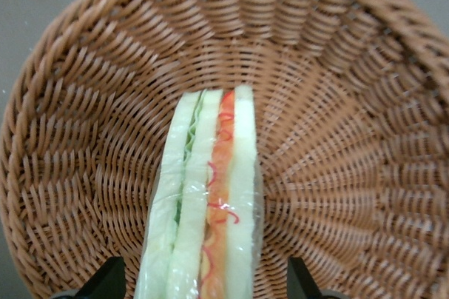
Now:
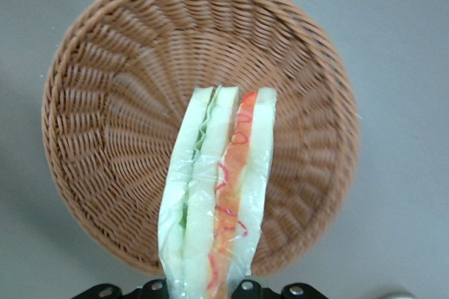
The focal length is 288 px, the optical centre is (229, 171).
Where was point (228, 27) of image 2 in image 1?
[290, 39]
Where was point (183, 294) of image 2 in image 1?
moved
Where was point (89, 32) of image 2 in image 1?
[85, 30]
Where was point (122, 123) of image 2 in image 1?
[123, 165]
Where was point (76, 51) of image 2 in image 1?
[62, 59]
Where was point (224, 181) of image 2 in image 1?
moved
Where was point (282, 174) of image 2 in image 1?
[350, 244]
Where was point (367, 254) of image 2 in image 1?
out of view
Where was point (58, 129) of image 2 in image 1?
[23, 176]
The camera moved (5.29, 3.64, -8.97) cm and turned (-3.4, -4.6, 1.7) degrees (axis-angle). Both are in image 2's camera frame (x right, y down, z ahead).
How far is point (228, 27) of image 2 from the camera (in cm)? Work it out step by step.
Match in image 1: (290, 39)
Lens distortion: small
With the camera's turn undone = (290, 39) rotated by (3.4, 4.6, -1.7) degrees = (312, 13)
Shift in x = 312 − 228 = 84 px
Pixels from centre = 312 − 229 = 83 px
Depth = (focal length × move right − pixels from centre × move ahead) ÷ shift = (288 × 5.29 − 83 × (-8.97)) ÷ 84 = (1523.52 − (-744.51)) ÷ 84 = 2268.03 ÷ 84 = 27.0 cm
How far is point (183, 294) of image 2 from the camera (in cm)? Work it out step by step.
Match in image 1: it moved, so can't triangulate
Estimated depth ≈ 11.2 cm
